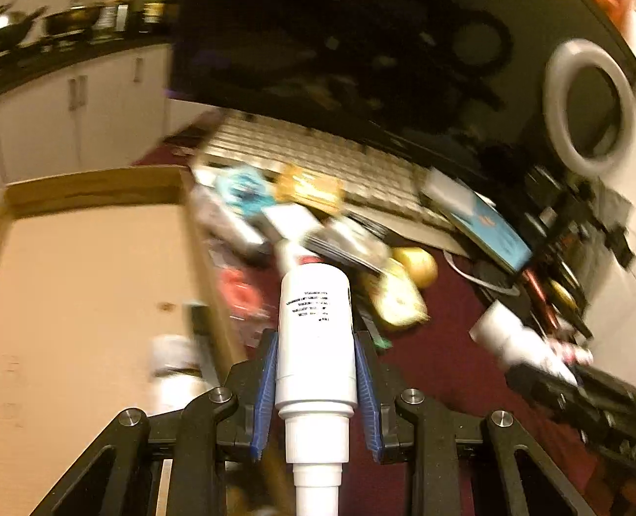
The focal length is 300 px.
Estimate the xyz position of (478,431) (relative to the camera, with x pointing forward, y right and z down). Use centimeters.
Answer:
(6.5, 4.5, 4.8)

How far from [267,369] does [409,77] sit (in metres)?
0.41

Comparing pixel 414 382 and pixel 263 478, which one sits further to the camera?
pixel 414 382

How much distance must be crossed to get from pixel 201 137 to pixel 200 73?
0.10 metres

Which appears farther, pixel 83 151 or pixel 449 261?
pixel 83 151

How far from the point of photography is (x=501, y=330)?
15.3 cm

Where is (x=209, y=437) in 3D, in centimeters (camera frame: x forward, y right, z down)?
(6.0, -2.6, 4.3)

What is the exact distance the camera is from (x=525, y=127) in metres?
0.36

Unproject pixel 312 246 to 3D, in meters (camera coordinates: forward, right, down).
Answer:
(0.242, -0.004, -0.009)

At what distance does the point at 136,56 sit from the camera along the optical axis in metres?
0.94

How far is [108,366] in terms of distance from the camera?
0.486ft

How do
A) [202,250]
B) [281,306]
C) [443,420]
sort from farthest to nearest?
1. [202,250]
2. [281,306]
3. [443,420]

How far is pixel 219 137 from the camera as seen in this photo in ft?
1.14

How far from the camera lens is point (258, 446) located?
2.58 inches

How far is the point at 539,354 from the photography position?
13.4cm

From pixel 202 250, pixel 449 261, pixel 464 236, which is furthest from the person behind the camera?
pixel 464 236

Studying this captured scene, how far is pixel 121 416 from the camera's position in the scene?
0.06 m

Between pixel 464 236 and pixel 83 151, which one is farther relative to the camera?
pixel 83 151

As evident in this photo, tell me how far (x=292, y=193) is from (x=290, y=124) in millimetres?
156

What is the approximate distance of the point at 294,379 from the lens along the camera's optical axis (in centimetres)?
9.2

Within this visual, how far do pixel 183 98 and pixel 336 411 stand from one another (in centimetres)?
45.6

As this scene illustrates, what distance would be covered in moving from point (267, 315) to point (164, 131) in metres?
1.75

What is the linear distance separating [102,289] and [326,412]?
0.631 ft
